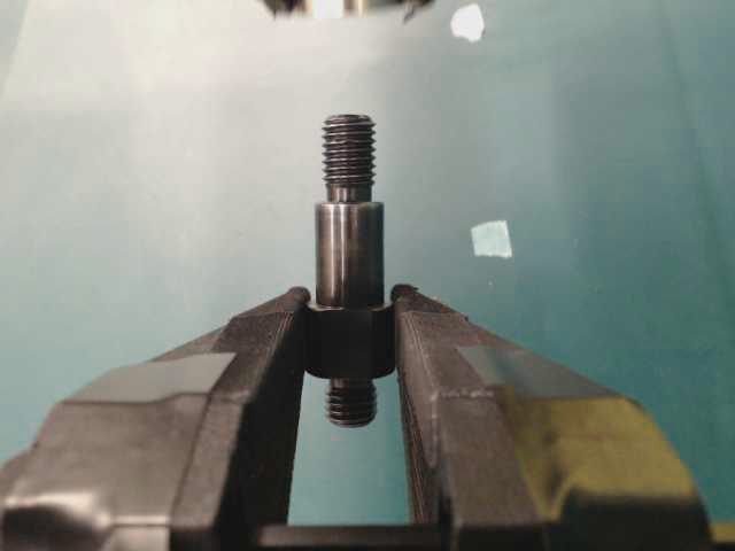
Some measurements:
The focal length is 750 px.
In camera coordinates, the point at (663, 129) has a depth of 9.1 in.
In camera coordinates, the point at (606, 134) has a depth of 9.2 in.
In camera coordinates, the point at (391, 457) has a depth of 8.4 in.
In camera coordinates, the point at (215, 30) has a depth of 10.9 in.
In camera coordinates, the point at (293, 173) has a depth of 9.9 in.
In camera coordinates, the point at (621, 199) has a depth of 8.9 in.
